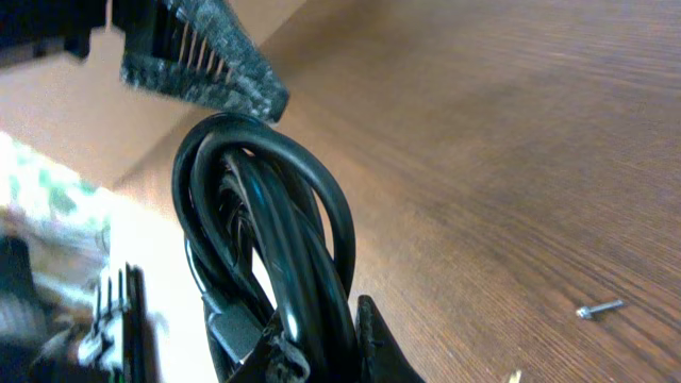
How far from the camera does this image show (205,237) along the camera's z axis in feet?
0.401

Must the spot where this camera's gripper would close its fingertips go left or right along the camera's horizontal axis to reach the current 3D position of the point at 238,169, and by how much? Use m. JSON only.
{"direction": "left", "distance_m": 0.026}

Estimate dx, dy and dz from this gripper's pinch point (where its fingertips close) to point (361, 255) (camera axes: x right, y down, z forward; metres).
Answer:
(0.021, 0.023, 0.208)

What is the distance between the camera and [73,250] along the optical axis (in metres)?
2.283

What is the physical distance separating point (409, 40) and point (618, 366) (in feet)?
1.352

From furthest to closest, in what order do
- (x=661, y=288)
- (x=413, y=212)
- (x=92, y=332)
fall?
(x=92, y=332) > (x=413, y=212) > (x=661, y=288)

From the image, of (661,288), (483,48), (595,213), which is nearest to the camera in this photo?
(661,288)

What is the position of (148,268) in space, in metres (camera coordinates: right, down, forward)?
(-0.268, 0.111, 0.486)

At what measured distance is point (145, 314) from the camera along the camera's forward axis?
0.427 meters

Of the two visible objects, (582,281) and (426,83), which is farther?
(426,83)

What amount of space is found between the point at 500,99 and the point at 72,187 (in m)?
2.555

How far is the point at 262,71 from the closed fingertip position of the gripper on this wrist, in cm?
9.0

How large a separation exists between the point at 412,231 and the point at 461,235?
0.135 ft

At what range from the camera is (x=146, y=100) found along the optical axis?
2.375 ft

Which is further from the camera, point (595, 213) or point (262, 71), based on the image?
point (595, 213)

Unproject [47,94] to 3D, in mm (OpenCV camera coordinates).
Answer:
(-544, -180, 641)

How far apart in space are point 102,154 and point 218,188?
2.564 feet

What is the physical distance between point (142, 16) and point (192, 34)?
0.067 ft

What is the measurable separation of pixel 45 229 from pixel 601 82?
2801mm

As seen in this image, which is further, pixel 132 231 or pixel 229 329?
pixel 132 231

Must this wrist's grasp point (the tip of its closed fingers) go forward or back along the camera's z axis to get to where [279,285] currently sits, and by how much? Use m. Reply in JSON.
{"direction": "back", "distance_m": 0.017}

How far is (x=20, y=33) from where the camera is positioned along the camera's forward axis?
125mm

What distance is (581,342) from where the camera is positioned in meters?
0.190

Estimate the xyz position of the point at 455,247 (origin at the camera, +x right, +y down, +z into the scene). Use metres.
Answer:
(0.090, 0.043, 0.261)

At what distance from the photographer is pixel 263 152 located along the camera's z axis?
0.093 m

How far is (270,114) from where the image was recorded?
13.3cm

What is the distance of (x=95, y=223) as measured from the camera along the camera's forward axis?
2.281m
